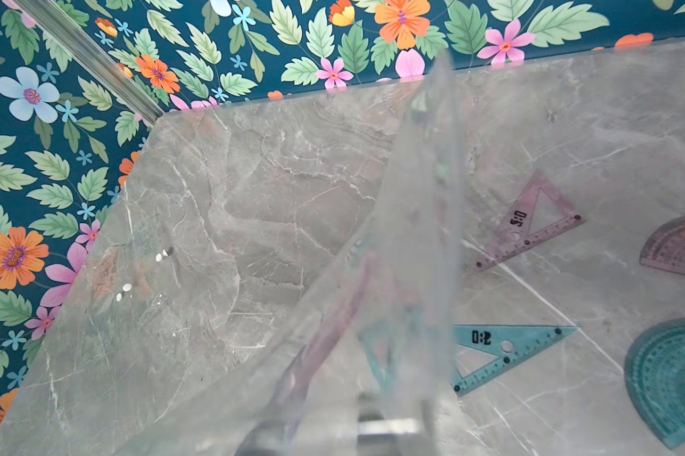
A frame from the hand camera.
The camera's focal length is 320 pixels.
How much does the wrist need to advance for the fingertips to be even with the ruler @ [512, 240]?
=> 224 mm
How much lateral travel brings the tool tip in line with the ruler @ [512, 240]?
=> right by 200 mm
